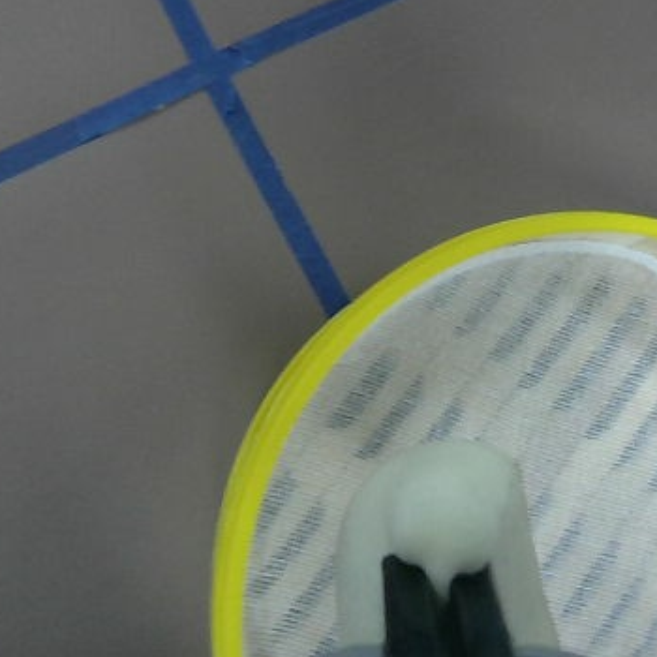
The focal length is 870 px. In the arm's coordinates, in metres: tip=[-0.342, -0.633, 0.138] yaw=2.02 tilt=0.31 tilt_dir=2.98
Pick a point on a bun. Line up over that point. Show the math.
Bun: at (442, 507)
Spot straight below the gripper: (343, 538)
Error right in the image: about -0.003 m
Error up in the image: about 0.020 m
Image right, in the arm's axes = (cos(yaw), sin(yaw)) = (cos(2.02), sin(2.02)) = (-0.434, 0.901)
Image up, in the arm's axes = (-sin(yaw), cos(yaw)) = (-0.901, -0.434)
Move = error right * image right + error up * image up = -0.003 * (-0.434, 0.901) + 0.020 * (-0.901, -0.434) = (-0.017, -0.011) m
Goal = tip + move = (-0.342, -0.633) + (-0.017, -0.011) = (-0.359, -0.644) m
Length of the move = sqrt((-0.017)^2 + (-0.011)^2) = 0.02025 m
Lined up to begin with (within 0.02 m)? 0.02025 >= 0.02, so no
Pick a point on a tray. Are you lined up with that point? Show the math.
Tray: at (265, 428)
Spot straight below the gripper: (343, 538)
Error right in the image: about -0.027 m
Error up in the image: about 0.033 m
Image right, in the arm's axes = (cos(yaw), sin(yaw)) = (cos(2.02), sin(2.02)) = (-0.434, 0.901)
Image up, in the arm's axes = (-sin(yaw), cos(yaw)) = (-0.901, -0.434)
Move = error right * image right + error up * image up = -0.027 * (-0.434, 0.901) + 0.033 * (-0.901, -0.434) = (-0.018, -0.039) m
Goal = tip + move = (-0.342, -0.633) + (-0.018, -0.039) = (-0.360, -0.672) m
Length of the move = sqrt((-0.018)^2 + (-0.039)^2) = 0.043 m
Lined up (within 0.02 m)? 0.043 >= 0.02, so no
